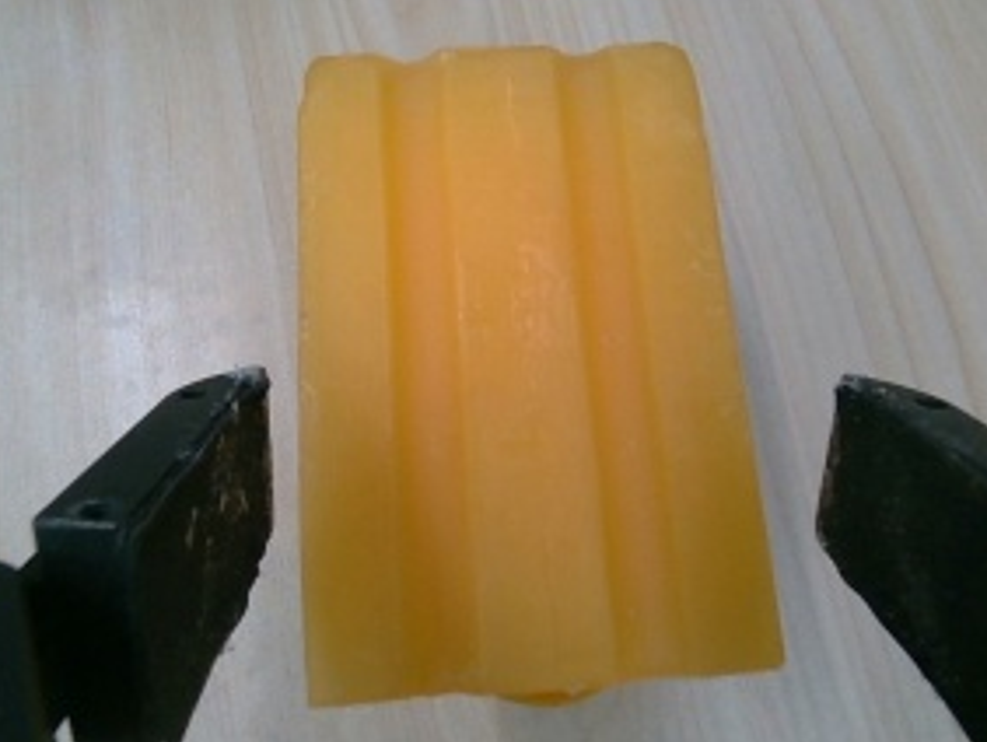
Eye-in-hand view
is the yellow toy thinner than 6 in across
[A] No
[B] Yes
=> [B]
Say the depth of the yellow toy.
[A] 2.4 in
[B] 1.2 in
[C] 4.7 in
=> [C]
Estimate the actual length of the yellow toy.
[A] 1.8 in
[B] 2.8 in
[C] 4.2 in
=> [C]
